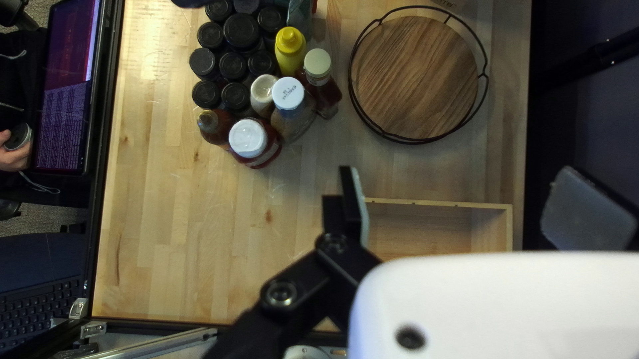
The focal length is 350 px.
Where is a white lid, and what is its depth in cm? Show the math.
Position in the image: (247, 135)
Endpoints: (233, 126), (263, 150)
Apparent size = √((263 - 233)² + (150 - 126)²) = 38 px
Physical size ≈ 5.4 cm
Depth = focal length × physical size / apparent size = 350 × 5.4 / 38 = 49.7 cm
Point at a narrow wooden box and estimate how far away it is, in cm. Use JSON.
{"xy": [418, 227], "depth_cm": 62.7}
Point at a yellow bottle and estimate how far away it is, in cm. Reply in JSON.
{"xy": [289, 39], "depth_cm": 50.1}
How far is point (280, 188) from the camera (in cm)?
64.1
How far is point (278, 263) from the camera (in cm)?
63.3
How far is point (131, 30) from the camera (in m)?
0.660
